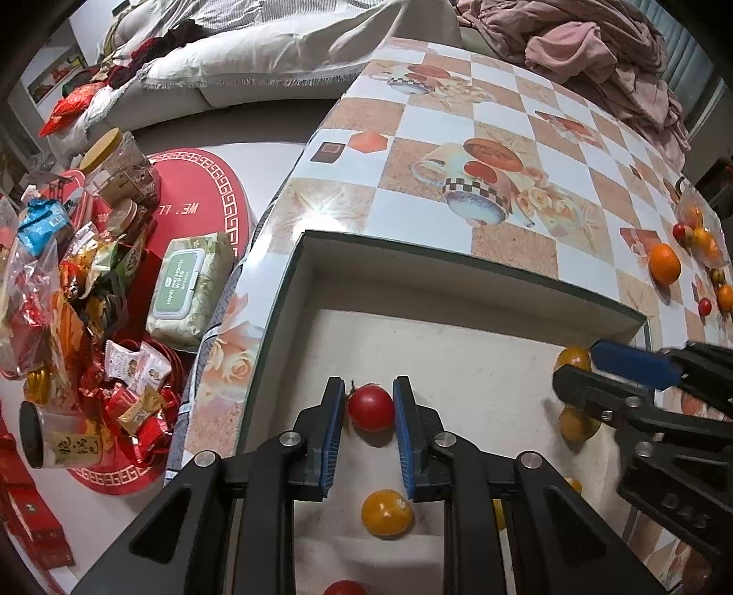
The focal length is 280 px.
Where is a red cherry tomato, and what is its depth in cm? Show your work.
Pixel: (370, 405)
Opposite edges: (363, 385), (378, 431)
Apparent size = √((378 - 363)² + (431 - 385)²) = 48 px
True size ≈ 2.1 cm
Depth = focal length · true size / apparent size = 280 · 2.1 / 48 = 12.2 cm
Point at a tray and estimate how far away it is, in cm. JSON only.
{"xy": [477, 333], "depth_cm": 14.1}
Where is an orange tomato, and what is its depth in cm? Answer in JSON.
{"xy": [388, 515], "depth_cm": 9.3}
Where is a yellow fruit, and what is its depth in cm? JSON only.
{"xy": [576, 426], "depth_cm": 10.5}
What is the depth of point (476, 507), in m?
0.05
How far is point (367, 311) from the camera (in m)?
0.14
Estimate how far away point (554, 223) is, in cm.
17.1
